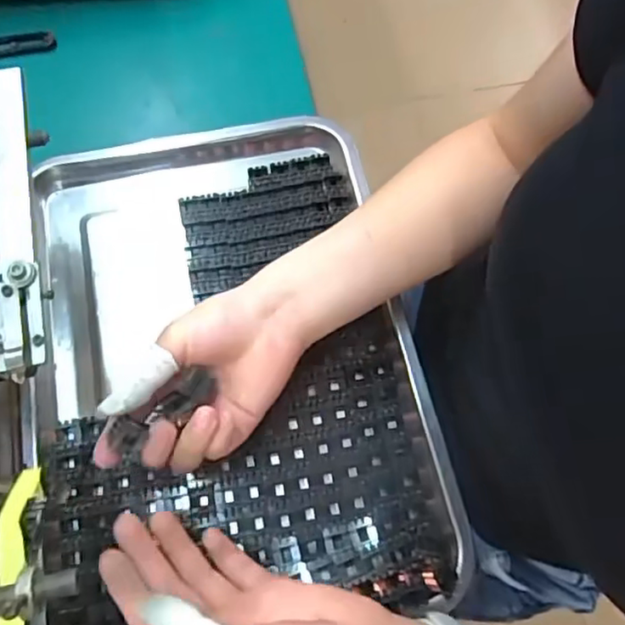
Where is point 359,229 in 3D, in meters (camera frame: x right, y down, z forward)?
(0.031, -0.056, 0.398)

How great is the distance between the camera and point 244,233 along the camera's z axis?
48.5cm

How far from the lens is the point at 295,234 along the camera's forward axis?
1.604ft

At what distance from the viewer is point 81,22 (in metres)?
0.55

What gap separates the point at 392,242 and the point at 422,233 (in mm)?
23

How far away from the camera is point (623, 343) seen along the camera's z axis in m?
0.32

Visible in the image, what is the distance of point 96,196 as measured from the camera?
1.633 feet

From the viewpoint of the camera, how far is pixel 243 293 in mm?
378

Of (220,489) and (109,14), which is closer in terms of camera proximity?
(220,489)

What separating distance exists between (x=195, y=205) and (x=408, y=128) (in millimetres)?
1089

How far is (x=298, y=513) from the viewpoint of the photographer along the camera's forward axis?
433 mm

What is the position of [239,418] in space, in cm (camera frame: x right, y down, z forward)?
(-4.6, 6.3, 37.7)

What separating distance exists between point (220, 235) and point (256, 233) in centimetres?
3.0

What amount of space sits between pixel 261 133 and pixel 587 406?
0.34 m

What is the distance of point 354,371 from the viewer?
1.546ft

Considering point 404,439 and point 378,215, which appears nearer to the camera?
point 378,215

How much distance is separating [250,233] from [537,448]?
26.7 centimetres

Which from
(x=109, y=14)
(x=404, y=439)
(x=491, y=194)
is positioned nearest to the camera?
(x=491, y=194)

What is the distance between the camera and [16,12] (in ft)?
1.76

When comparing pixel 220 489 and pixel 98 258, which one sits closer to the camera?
pixel 220 489

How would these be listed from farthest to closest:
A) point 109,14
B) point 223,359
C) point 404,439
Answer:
point 109,14, point 404,439, point 223,359

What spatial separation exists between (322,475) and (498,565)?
0.21 metres

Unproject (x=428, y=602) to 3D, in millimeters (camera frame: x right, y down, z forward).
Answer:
(74, 187, 420)
